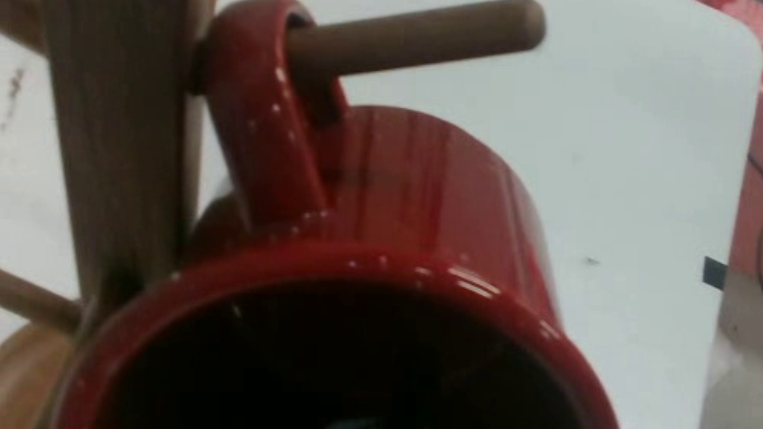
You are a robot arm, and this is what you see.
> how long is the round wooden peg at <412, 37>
I'd say 4.3 cm.
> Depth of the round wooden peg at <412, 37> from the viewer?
15.4 cm or so.
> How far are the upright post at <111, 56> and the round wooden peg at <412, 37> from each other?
About 4.8 cm.
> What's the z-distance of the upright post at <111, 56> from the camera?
Looks like 15.1 cm.
